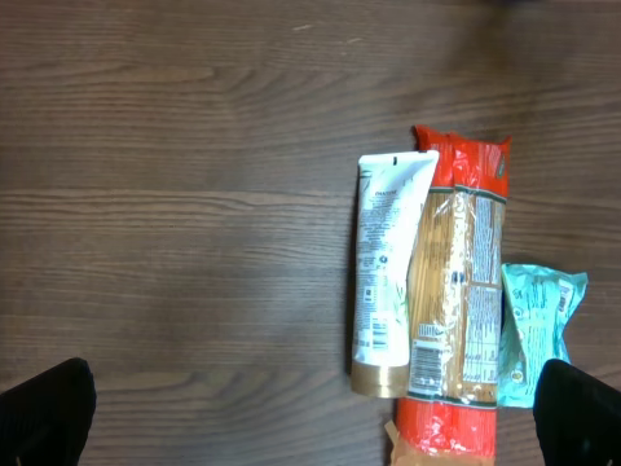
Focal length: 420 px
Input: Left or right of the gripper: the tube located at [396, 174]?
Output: right
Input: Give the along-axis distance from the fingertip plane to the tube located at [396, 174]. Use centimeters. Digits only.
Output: 28.8
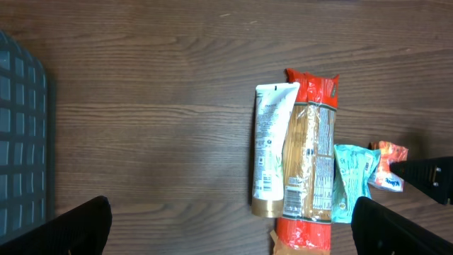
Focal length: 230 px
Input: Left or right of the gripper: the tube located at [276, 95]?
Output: right
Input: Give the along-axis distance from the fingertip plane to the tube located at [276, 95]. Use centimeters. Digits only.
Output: 28.6
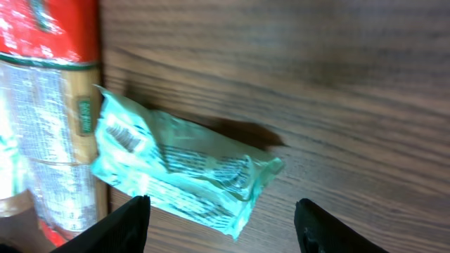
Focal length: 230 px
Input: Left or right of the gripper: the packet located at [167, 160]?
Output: left
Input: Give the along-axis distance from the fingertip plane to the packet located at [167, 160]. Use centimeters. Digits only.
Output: 5.0
